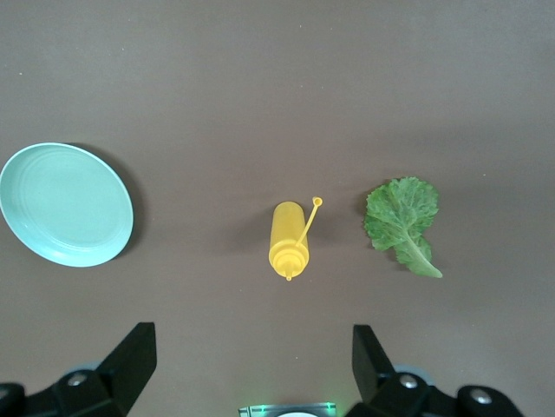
Of the mint-green plate at (x=65, y=204) and the yellow squeeze bottle at (x=290, y=239), the more distant from the viewpoint is the mint-green plate.
Of the pair pixel (x=303, y=194) and pixel (x=190, y=374), the one farther out is pixel (x=190, y=374).
The distance from the camera to the lettuce leaf at (x=401, y=221) is 501 millimeters.
The depth of pixel (x=503, y=22) is 427 millimeters.
Measured from the camera, pixel (x=90, y=243) is 541 millimeters away.
From where the picture was taken, pixel (x=210, y=253) is about 551 millimeters away.
Measured from the camera, pixel (x=193, y=368) is 641 millimeters away.
